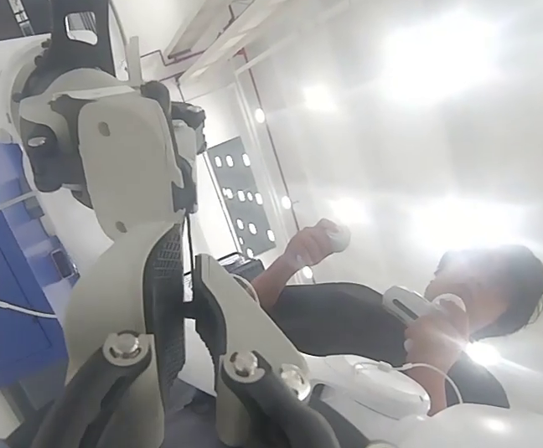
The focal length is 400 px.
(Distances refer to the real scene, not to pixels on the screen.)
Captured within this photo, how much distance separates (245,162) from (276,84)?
142.4 cm

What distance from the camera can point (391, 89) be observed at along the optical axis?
18.031 ft

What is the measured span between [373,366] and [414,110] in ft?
17.341

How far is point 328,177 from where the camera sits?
6825 millimetres

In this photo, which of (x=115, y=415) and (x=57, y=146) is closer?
(x=115, y=415)

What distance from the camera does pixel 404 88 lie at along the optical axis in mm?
5344

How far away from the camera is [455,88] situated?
4.867 m

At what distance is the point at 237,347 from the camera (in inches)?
3.70

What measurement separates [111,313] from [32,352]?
0.674 metres

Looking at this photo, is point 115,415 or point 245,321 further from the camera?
point 245,321

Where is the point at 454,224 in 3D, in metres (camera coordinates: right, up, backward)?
(2.178, -0.017, -5.325)

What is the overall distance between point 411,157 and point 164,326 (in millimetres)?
5768

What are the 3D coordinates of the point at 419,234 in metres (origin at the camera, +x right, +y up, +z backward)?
(1.919, -0.149, -5.740)

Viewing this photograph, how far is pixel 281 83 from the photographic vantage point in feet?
23.483

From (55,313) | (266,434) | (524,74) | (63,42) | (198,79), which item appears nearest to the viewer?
(266,434)

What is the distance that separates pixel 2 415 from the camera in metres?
1.777

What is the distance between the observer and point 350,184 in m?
6.496
